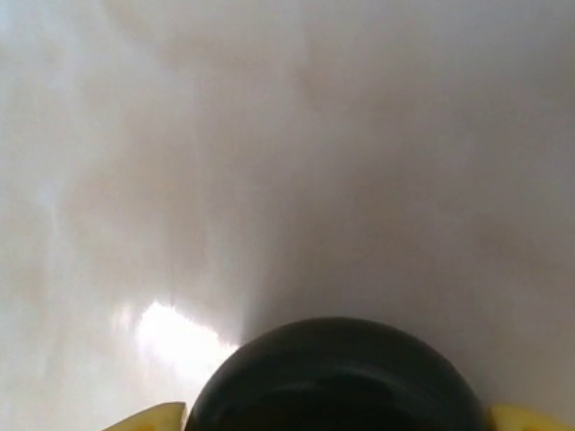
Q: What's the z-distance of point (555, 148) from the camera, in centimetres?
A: 7.9 cm from the camera.
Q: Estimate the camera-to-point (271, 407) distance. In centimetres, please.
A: The depth is 7.5 cm.
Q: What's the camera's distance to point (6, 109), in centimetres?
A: That's 10.7 cm.
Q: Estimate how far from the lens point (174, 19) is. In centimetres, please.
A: Looks like 9.3 cm.
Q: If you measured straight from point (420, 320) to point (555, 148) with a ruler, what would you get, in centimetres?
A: It's about 3.5 cm.
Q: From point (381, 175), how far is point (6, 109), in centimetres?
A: It comes to 7.1 cm.
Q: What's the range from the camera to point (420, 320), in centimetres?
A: I'd estimate 9.1 cm.
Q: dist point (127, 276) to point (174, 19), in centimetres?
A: I'd say 4.8 cm.
